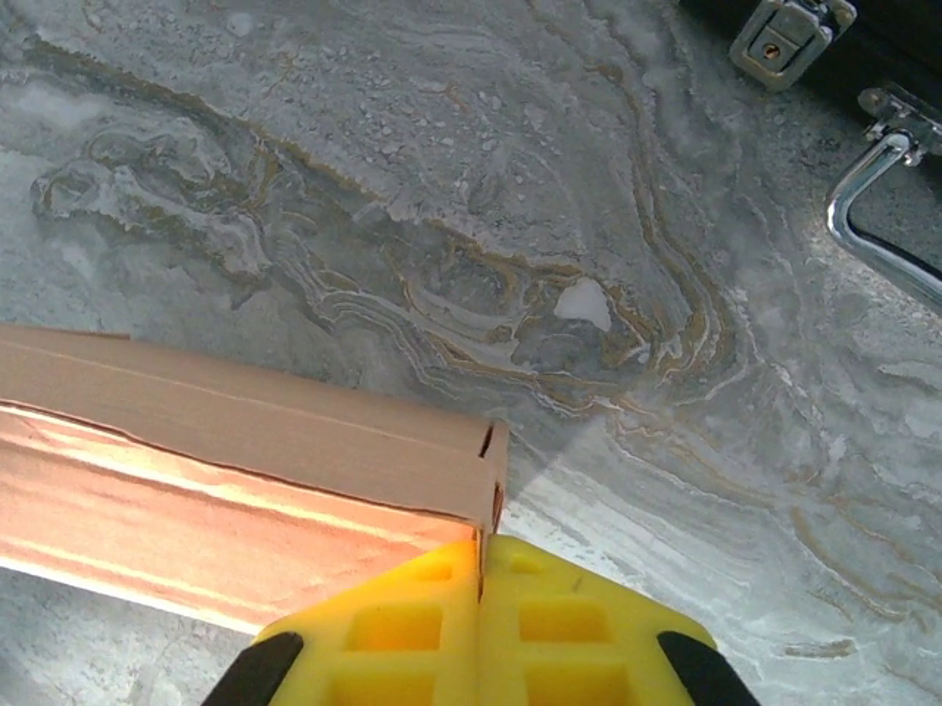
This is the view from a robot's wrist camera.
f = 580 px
the box at pixel (158,462) along-axis distance ahead of gripper (cm): 0.9
the chrome handle at pixel (914,275) along-axis distance ahead of gripper (cm): 12.3
pre-approach TCP alignment for the box at pixel (158,462) (cm; positive means left and down): (5.3, -1.5)
finger alignment to the chrome handle at pixel (914,275) (cm; use signs: + is left and down): (-15.5, -1.1)
